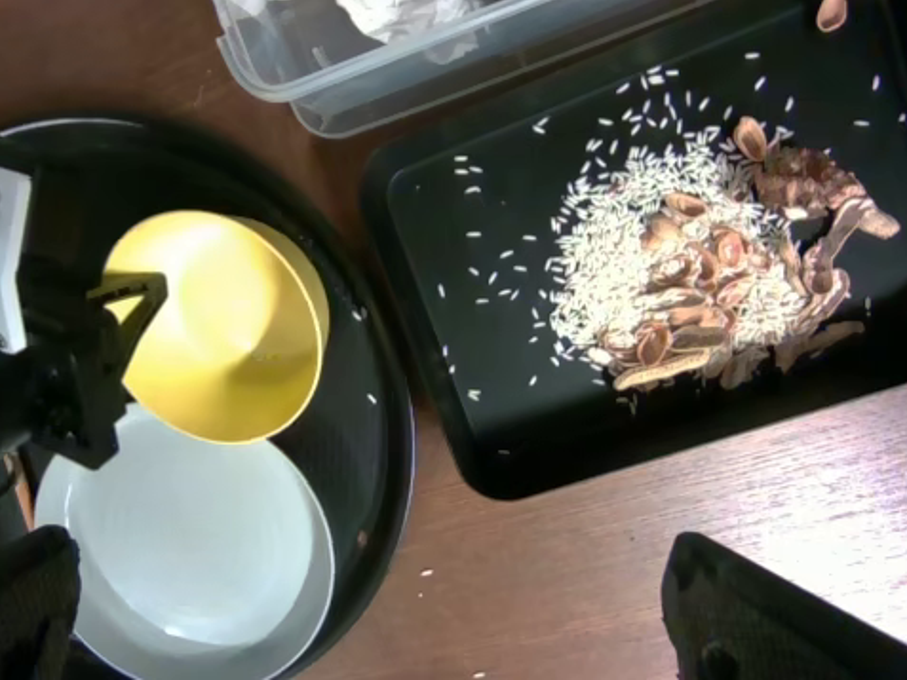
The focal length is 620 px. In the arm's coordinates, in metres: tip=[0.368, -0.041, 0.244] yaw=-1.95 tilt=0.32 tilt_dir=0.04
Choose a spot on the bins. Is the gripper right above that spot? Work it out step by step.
Bins: at (677, 405)
Going straight down, the gripper lands at: (429, 338)
Gap right in the picture ≈ 0.131 m
Gap up in the picture ≈ -0.032 m
Picture right, in the arm's axes = (cos(yaw), sin(yaw)) = (cos(-1.95), sin(-1.95)) = (-0.370, -0.929)
Picture up, in the arm's axes = (-sin(yaw), cos(yaw)) = (0.929, -0.370)
Move = gap right × picture right + gap up × picture up = 0.131 × (-0.370, -0.929) + (-0.032) × (0.929, -0.370) = (-0.078, -0.110) m
Goal = tip + move = (0.368, -0.041) + (-0.078, -0.110) = (0.290, -0.151) m
Length of the move = √((-0.078)² + (-0.110)²) = 0.135 m
Lined up (within 0.02 m)? 0.135 ≥ 0.02, so no
